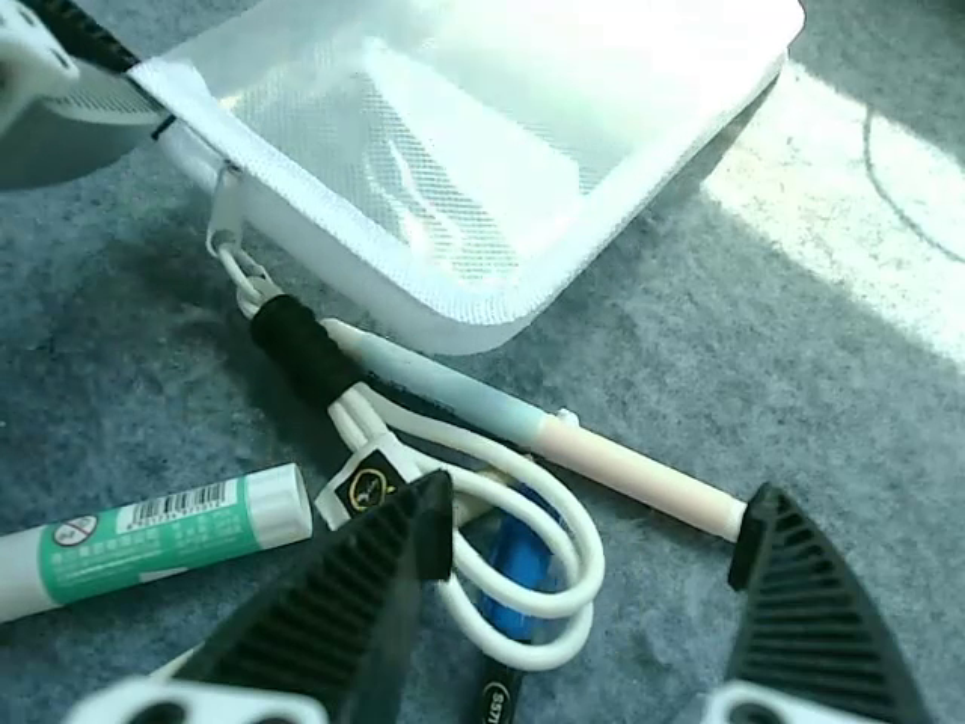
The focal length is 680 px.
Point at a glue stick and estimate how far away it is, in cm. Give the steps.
Position in the image: (85, 557)
Edges: (138, 503), (159, 577)
Span in pixels = sqrt((159 - 138)**2 + (577 - 503)**2) = 77 px
Actual span ~ 1.8 cm
Depth = focal length * actual span / span in pixels = 680 * 1.8 / 77 = 15.9 cm
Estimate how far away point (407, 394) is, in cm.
19.8
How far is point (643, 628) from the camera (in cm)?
18.1
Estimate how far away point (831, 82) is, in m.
0.270
